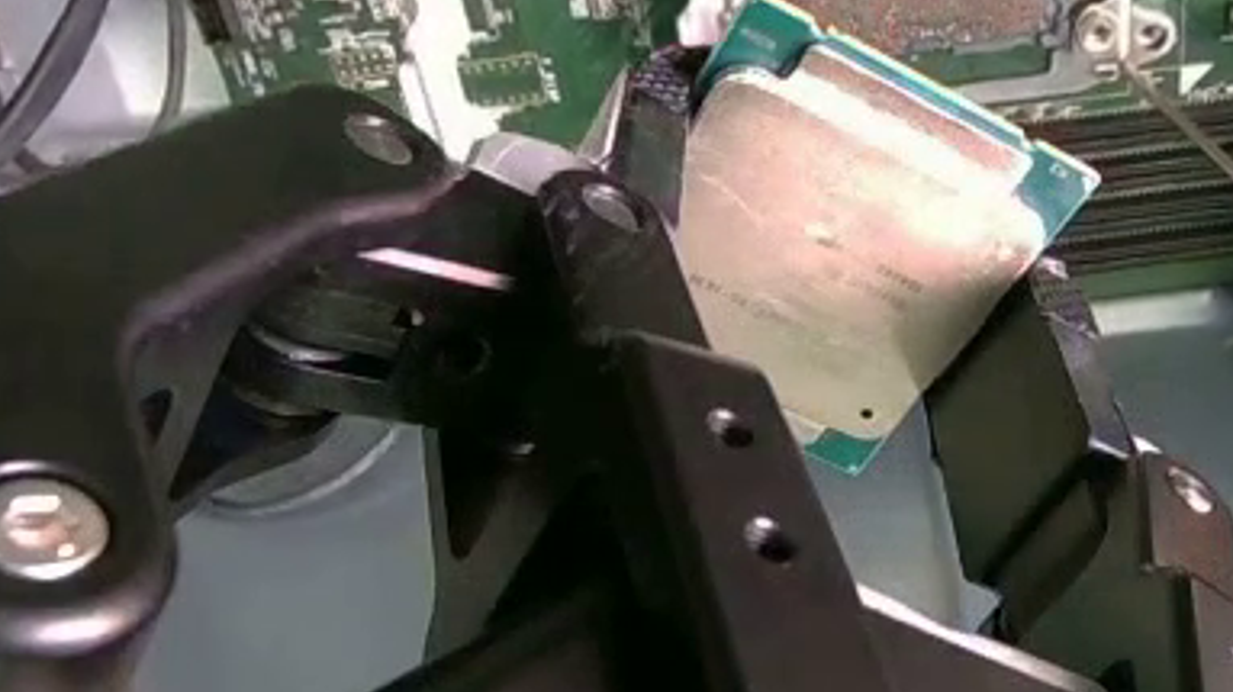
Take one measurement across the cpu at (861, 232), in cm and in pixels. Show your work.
Actual size ≈ 4.5 cm
Endpoints: (692, 89), (977, 330)
Apparent size = √((977 − 692)² + (330 − 89)²) = 373 px
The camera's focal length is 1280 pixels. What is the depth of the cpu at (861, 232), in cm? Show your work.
Distance from the camera = focal length × actual size / apparent size = 1280 × 4.5 / 373 = 15.4 cm
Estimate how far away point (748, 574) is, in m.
0.077
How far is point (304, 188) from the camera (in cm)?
9.7
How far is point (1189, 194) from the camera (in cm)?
27.6
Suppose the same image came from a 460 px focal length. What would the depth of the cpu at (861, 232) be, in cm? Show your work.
Distance from the camera = focal length × actual size / apparent size = 460 × 4.5 / 373 = 5.5 cm
